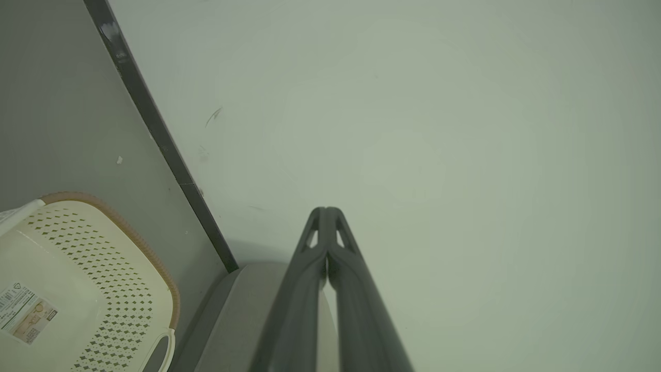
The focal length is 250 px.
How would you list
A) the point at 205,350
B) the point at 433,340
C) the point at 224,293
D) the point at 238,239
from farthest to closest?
the point at 433,340
the point at 238,239
the point at 224,293
the point at 205,350

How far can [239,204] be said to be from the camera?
2.146ft

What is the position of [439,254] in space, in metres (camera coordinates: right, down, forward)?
(0.285, 0.200, 0.659)

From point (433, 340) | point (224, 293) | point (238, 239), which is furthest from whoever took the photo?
point (433, 340)

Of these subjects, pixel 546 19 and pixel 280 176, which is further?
pixel 280 176

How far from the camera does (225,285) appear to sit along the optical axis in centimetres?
64.4

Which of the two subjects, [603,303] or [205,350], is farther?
[603,303]

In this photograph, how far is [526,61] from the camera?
0.402 meters

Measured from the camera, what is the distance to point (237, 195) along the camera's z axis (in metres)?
0.639

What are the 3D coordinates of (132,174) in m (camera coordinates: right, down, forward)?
(-0.398, -0.008, 0.498)

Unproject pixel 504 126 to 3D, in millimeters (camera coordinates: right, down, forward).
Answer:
(324, -98, 465)

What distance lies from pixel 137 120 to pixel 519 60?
2.379 feet

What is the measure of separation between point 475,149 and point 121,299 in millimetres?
687

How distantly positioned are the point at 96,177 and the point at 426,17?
0.617 m

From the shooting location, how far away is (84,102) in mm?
411

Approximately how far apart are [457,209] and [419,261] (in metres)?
0.190

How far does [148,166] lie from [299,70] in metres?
0.385

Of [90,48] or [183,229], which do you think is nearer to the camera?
[90,48]

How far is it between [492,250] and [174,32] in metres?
0.839

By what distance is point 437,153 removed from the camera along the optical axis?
0.515m

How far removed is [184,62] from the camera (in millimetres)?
475

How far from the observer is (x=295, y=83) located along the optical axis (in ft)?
1.562

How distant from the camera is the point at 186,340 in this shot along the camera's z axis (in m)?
0.558
